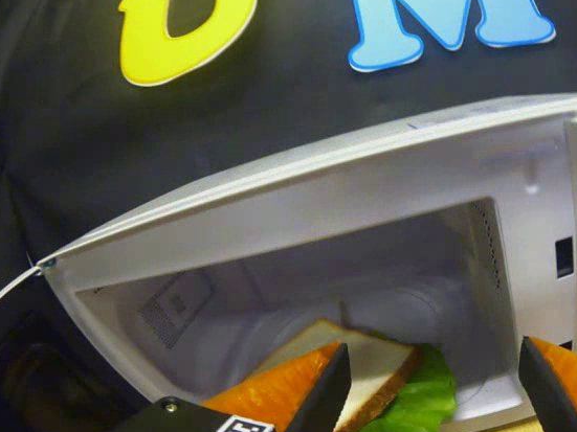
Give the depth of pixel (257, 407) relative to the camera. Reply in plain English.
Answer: Roughly 9.9 cm.
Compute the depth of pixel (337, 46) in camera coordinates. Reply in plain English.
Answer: Approximately 43.3 cm.
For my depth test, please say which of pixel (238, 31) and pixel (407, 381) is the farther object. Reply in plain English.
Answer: Pixel (238, 31), by depth.
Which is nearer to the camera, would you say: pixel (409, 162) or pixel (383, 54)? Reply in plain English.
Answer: Pixel (409, 162) is closer.
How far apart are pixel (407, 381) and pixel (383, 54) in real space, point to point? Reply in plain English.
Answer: About 45.5 cm.
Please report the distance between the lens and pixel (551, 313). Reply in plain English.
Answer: That's 11.9 cm.
